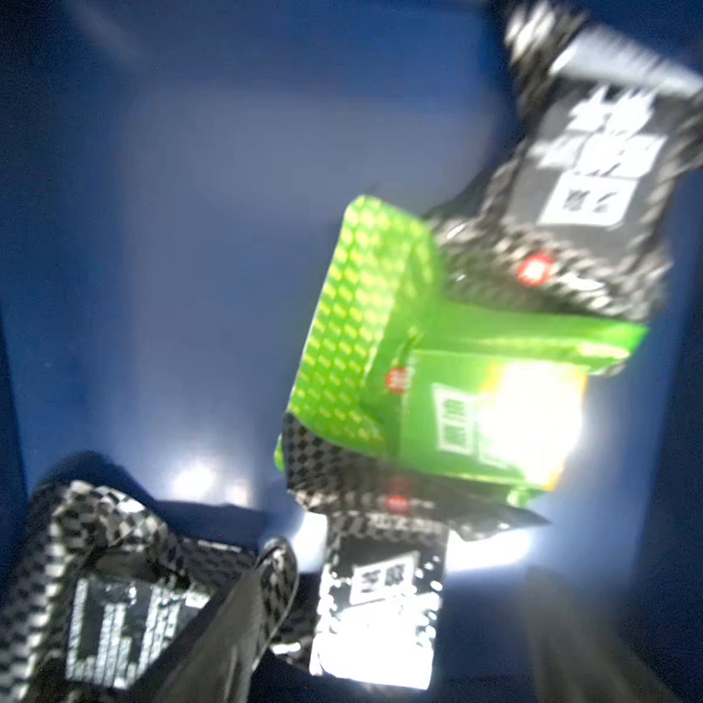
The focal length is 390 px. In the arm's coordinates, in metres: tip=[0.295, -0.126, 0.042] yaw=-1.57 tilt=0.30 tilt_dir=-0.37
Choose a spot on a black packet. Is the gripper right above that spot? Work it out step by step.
Black packet: pixel (382, 602)
Going straight down, the gripper lands at: (393, 556)
Offset right in the image ≈ -0.003 m
Offset up in the image ≈ -0.012 m
Image right, in the arm's axes = (cos(yaw), sin(yaw)) = (cos(-1.57), sin(-1.57)) = (0.001, -1.000)
Image up, in the arm's axes = (-sin(yaw), cos(yaw)) = (1.000, 0.001)
Move = offset right · image right + offset up · image up = -0.003 · (0.001, -1.000) + (-0.012) · (1.000, 0.001) = (-0.012, 0.003) m
New position = tip + move = (0.295, -0.126) + (-0.012, 0.003) = (0.283, -0.123) m
Distance to move = √((-0.012)² + 0.003²) = 0.012 m
Lined up (within 0.02 m)? 0.012 < 0.02, so yes
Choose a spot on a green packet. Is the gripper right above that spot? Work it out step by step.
Green packet: pixel (449, 396)
Going straight down, the gripper lands at: (393, 556)
Offset right in the image ≈ 0.014 m
Offset up in the image ≈ 0.041 m
Image right, in the arm's axes = (cos(yaw), sin(yaw)) = (cos(-1.57), sin(-1.57)) = (0.001, -1.000)
Image up, in the arm's axes = (-sin(yaw), cos(yaw)) = (1.000, 0.001)
Move = offset right · image right + offset up · image up = 0.014 · (0.001, -1.000) + 0.041 · (1.000, 0.001) = (0.041, -0.014) m
New position = tip + move = (0.295, -0.126) + (0.041, -0.014) = (0.336, -0.140) m
Distance to move = √(0.041² + (-0.014)²) = 0.043 m
Lined up (within 0.02 m)? 0.043 ≥ 0.02, so no
